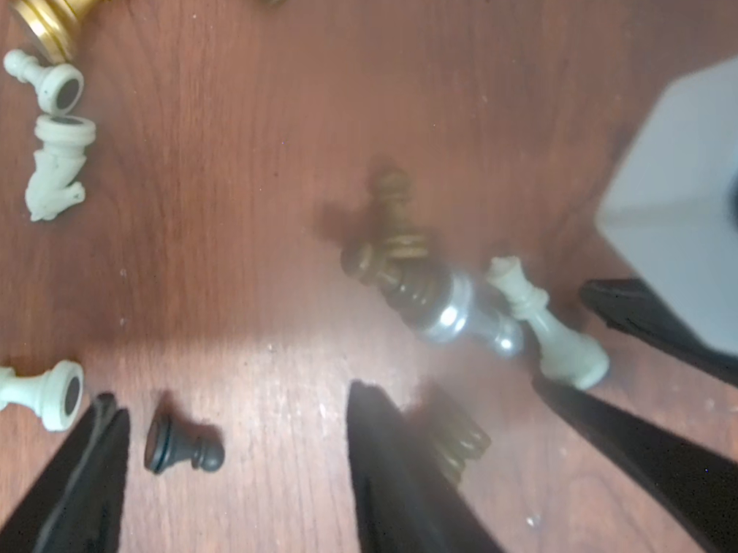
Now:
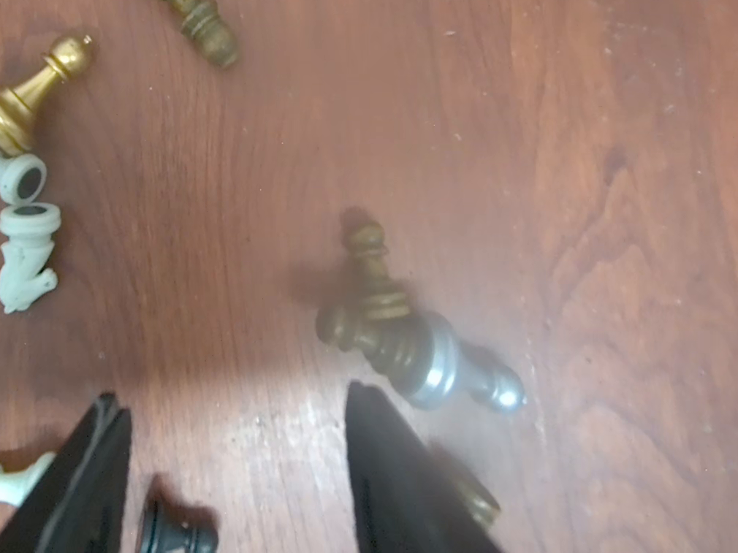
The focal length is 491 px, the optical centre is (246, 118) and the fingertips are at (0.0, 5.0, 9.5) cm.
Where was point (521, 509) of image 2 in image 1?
[505, 447]
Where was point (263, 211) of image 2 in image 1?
[295, 149]
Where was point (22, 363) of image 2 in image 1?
[42, 273]
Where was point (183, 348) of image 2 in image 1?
[205, 273]
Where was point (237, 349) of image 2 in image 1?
[257, 278]
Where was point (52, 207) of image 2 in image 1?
[87, 121]
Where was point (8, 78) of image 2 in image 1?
out of view
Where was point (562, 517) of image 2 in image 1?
[540, 457]
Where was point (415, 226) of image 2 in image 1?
[437, 178]
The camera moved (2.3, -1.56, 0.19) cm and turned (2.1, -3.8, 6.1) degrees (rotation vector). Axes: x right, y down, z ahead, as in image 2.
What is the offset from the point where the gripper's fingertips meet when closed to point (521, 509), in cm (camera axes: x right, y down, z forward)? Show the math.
Same point in image 1: (505, 447)
Lens distortion: small
Without the rotation = (505, 447) rotated by (-2.1, 3.8, -6.1) degrees = (593, 455)
Shift in x = 593 - 521 = 72 px
Pixels from centre = 593 - 246 = 347 px
Depth = (focal length * move right - pixels from centre * move ahead) / shift = (491 * 2.3 - 347 * 0.19) / 72 = (1129.3 - 65.93) / 72 = 1063.37 / 72 = 14.8 cm
Right of the camera: about 8.4 cm
Down from the camera: about 11.1 cm
From the fingertips = (right, down, depth) - fingertips = (8.4, 11.1, 14.8) - (0.0, 5.0, 9.5) = (8.4, 6.1, 5.3) cm
Would closing now pinch that exact spot? no
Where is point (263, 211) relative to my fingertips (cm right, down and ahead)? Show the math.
Same point in image 1: (295, 149)
Lens distortion: small
Without the rotation = (295, 149) rotated by (-2.1, 3.8, -6.1) degrees = (332, 160)
Shift in x = 332 - 263 = 69 px
Pixels from centre = 332 - 246 = 86 px
Depth = (focal length * move right - pixels from centre * move ahead) / shift = (491 * 2.3 - 86 * 0.19) / 69 = (1129.3 - 16.34) / 69 = 1112.96 / 69 = 16.1 cm
Right of the camera: about 0.6 cm
Down from the camera: about 2.8 cm
From the fingertips = (right, down, depth) - fingertips = (0.6, 2.8, 16.1) - (0.0, 5.0, 9.5) = (0.6, -2.2, 6.6) cm
Would closing now pinch that exact spot? no
